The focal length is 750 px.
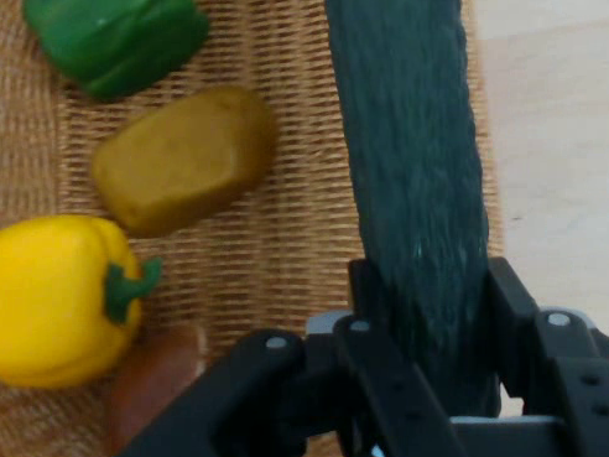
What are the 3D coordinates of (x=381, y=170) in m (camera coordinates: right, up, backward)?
(0.018, 0.013, -0.172)

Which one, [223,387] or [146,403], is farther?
[146,403]

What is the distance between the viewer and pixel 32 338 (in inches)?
12.19

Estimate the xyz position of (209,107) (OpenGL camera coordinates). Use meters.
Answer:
(-0.046, 0.058, -0.359)

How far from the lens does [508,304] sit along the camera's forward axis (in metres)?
0.160

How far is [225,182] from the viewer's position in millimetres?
351

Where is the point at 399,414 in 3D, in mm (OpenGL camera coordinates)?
(14, -28, -112)

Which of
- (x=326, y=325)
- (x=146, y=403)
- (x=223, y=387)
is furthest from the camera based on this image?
(x=146, y=403)

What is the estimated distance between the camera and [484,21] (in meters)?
0.402

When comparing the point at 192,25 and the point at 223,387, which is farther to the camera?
the point at 192,25

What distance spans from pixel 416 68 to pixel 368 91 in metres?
0.012

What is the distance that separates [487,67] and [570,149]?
0.201ft

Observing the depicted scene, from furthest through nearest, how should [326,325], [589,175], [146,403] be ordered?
[589,175], [146,403], [326,325]

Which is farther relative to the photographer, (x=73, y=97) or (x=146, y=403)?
(x=73, y=97)

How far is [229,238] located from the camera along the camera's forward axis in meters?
0.380

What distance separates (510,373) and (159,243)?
0.817ft

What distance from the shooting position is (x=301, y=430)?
144 millimetres

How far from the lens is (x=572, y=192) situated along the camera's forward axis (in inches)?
14.77

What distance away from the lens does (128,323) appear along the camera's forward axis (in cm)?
33.6

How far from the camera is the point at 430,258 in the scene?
171 millimetres

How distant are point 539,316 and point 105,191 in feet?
0.826

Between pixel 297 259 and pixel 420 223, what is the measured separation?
0.206 metres

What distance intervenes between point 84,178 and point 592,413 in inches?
12.89
